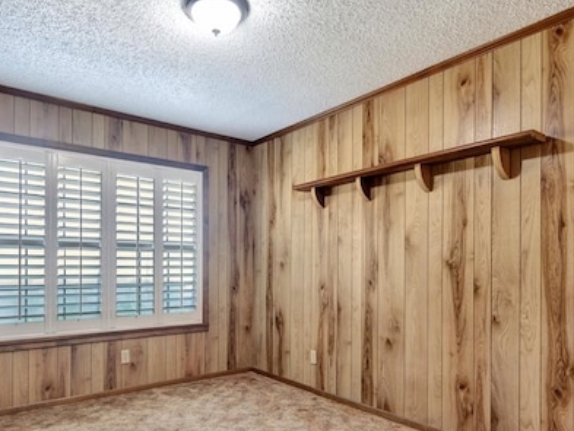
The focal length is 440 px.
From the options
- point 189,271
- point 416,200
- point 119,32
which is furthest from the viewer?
point 189,271

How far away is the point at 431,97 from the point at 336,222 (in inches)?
46.9

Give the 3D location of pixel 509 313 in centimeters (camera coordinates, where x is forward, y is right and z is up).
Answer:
(263, 129, -58)

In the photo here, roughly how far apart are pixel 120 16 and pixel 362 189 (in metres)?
1.99

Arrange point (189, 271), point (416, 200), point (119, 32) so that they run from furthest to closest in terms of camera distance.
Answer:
point (189, 271) → point (416, 200) → point (119, 32)

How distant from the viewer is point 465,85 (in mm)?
2989

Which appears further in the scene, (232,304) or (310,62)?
(232,304)

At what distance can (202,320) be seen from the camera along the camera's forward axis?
4.22 meters

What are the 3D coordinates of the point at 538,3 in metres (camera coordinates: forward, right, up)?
(2.46, 1.25, 1.04)

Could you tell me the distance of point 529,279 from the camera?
2.57 m

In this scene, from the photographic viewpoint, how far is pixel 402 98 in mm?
3368

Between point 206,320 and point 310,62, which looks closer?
point 310,62

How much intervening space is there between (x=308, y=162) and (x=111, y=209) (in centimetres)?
179

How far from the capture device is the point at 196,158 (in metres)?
4.38

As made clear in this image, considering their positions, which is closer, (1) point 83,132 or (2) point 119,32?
(2) point 119,32

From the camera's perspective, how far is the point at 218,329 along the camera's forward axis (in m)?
4.32

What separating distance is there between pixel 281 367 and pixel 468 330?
1955 millimetres

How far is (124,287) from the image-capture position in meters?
3.77

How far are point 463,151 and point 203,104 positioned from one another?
2065 millimetres

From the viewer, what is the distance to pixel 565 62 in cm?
256

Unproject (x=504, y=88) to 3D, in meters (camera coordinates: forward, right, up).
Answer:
(2.80, 1.27, 0.73)

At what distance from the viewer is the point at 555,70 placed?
2597 millimetres

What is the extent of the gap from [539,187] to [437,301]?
915 millimetres
